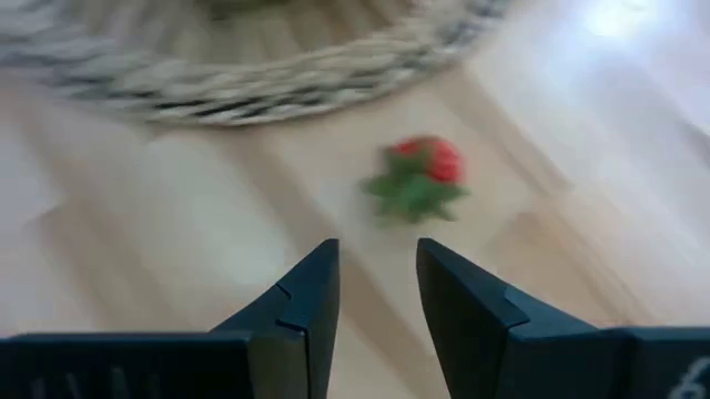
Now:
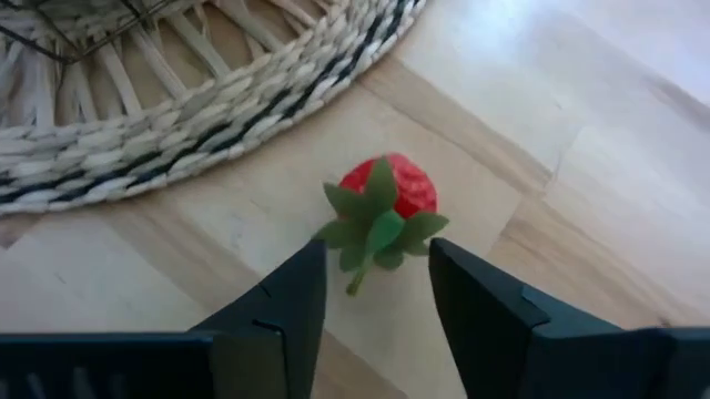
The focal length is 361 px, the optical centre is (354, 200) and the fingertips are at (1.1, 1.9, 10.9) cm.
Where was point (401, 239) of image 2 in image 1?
[430, 197]
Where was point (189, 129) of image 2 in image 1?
[290, 84]
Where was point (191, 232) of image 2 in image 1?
[275, 160]
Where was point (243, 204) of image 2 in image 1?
[317, 149]
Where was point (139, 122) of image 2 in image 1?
[255, 72]
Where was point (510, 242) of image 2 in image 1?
[516, 229]
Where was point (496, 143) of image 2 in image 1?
[528, 150]
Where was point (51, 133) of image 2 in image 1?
[196, 68]
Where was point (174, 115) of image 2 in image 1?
[283, 72]
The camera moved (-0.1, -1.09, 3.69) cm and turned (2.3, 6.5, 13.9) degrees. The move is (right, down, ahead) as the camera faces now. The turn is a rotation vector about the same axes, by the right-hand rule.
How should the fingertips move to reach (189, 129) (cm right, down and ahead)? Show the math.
Match in image 1: (290, 84)
Lens distortion: small
Without the rotation = (290, 84) rotated by (-2.3, -6.5, -13.9) degrees = (223, 120)
Shift in x = 223 − 189 = 34 px
Pixels from centre = 223 − 354 = -131 px
Depth = (focal length × move right − pixels from centre × move ahead) / shift = (361 × (-0.1) − (-131) × 3.69) / 34 = (-36.1 − (-483.39)) / 34 = 447.29 / 34 = 13.2 cm
Right of the camera = (x − centre x) × depth / focal length = (189 − 354) × 13.2 / 361 = -6.0 cm
Down from the camera = (y − centre y) × depth / focal length = (129 − 200) × 13.2 / 361 = -2.6 cm
From the fingertips = (right, down, depth) − fingertips = (-6.0, -2.6, 13.2) − (1.1, 1.9, 10.9) = (-7.1, -4.5, 2.3) cm
Between the fingers? no
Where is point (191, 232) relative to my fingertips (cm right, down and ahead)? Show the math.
Match in image 1: (275, 160)
Lens distortion: small
Without the rotation = (275, 160) rotated by (-2.3, -6.5, -13.9) degrees = (226, 199)
Shift in x = 226 − 191 = 35 px
Pixels from centre = 226 − 354 = -128 px
Depth = (focal length × move right − pixels from centre × move ahead) / shift = (361 × (-0.1) − (-128) × 3.69) / 35 = (-36.1 − (-472.32)) / 35 = 436.22 / 35 = 12.5 cm
Right of the camera = (x − centre x) × depth / focal length = (191 − 354) × 12.5 / 361 = -5.6 cm
Down from the camera = (y − centre y) × depth / focal length = (232 − 200) × 12.5 / 361 = 1.1 cm
From the fingertips = (right, down, depth) − fingertips = (-5.6, 1.1, 12.5) − (1.1, 1.9, 10.9) = (-6.7, -0.8, 1.6) cm
Between the fingers? no
